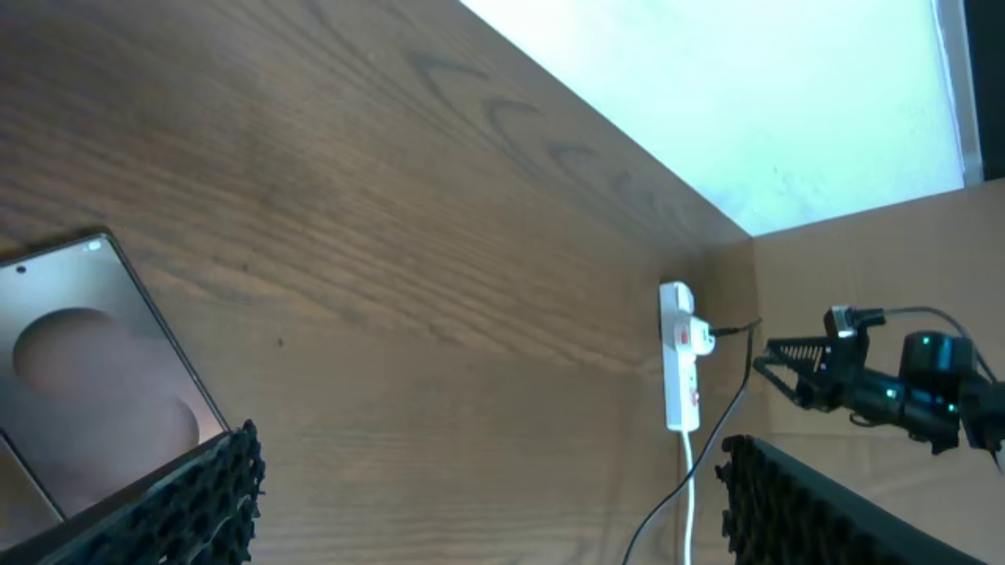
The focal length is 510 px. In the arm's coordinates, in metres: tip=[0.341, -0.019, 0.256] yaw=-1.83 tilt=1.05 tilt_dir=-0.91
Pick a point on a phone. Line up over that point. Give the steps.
Phone: pixel (110, 410)
Going straight down, the gripper lands at: (141, 445)
Offset right in the image: about -0.016 m
Offset up in the image: about 0.017 m
Image right, in the arm's axes = (cos(yaw), sin(yaw)) = (cos(-1.83), sin(-1.83)) = (-0.256, -0.967)
Image up, in the arm's axes = (-sin(yaw), cos(yaw)) = (0.967, -0.256)
Move = offset right * image right + offset up * image up = -0.016 * (-0.256, -0.967) + 0.017 * (0.967, -0.256) = (0.021, 0.011) m
New position = tip + move = (0.341, -0.019) + (0.021, 0.011) = (0.362, -0.008) m
Length of the move = sqrt(0.021^2 + 0.011^2) = 0.024 m
Lined up already (within 0.02 m)? 0.024 >= 0.02, so no
